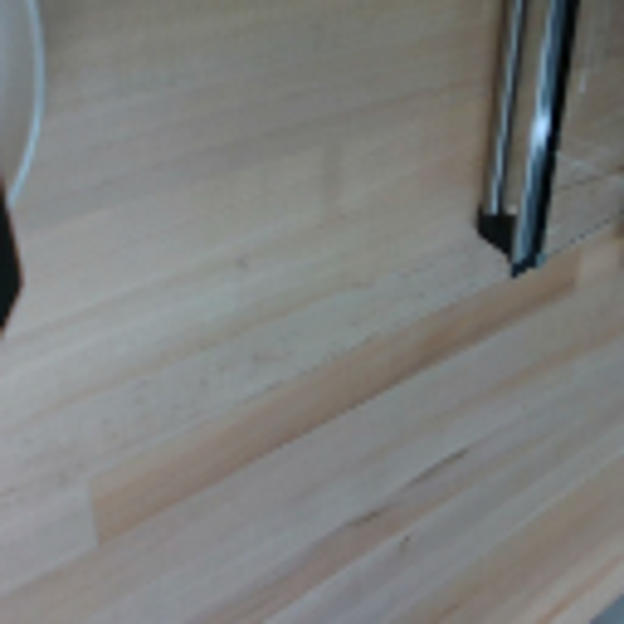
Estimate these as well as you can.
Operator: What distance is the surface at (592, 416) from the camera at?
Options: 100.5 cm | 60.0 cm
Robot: 60.0 cm
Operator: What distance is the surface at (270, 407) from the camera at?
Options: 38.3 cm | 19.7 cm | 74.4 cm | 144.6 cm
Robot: 38.3 cm
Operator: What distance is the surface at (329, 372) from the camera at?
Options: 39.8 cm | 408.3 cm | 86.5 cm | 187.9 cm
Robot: 39.8 cm
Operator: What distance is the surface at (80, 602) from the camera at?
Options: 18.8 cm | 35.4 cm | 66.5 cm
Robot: 35.4 cm
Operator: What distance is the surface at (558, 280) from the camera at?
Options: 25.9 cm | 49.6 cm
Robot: 49.6 cm
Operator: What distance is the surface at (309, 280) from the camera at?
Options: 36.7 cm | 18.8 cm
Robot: 36.7 cm
